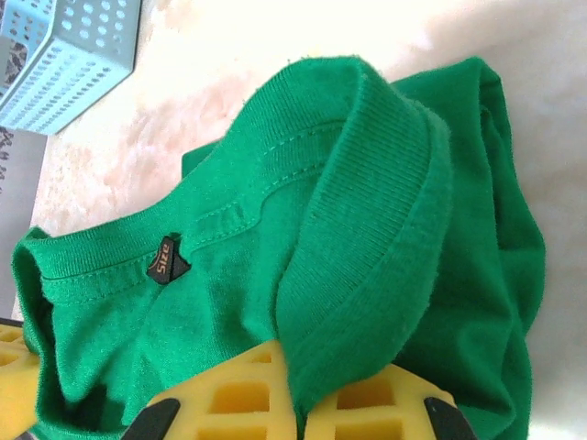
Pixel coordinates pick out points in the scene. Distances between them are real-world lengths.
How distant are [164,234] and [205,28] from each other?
25.0 cm

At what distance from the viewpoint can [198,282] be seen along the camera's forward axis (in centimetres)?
11.9

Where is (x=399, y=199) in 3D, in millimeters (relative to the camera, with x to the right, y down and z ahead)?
(19, -4, 66)

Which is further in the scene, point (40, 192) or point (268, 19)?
point (40, 192)

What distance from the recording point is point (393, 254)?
6.5 cm

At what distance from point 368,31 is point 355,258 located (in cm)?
17.0

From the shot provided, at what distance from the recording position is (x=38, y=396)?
151mm

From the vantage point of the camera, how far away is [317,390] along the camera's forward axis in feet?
0.212

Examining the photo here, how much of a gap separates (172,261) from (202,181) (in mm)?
33

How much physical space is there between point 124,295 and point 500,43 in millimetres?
179

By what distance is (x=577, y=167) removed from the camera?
0.124m

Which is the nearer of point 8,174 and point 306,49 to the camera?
point 306,49

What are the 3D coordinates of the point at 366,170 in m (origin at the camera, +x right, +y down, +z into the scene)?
(0.014, -0.010, 0.068)

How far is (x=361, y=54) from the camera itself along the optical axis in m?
0.193

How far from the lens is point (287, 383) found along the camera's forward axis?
68 millimetres

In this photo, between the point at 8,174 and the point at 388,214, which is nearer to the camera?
the point at 388,214

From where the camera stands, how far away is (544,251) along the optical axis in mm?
121

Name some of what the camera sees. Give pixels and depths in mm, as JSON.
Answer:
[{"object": "small dark size tag", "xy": [167, 259], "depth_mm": 124}]
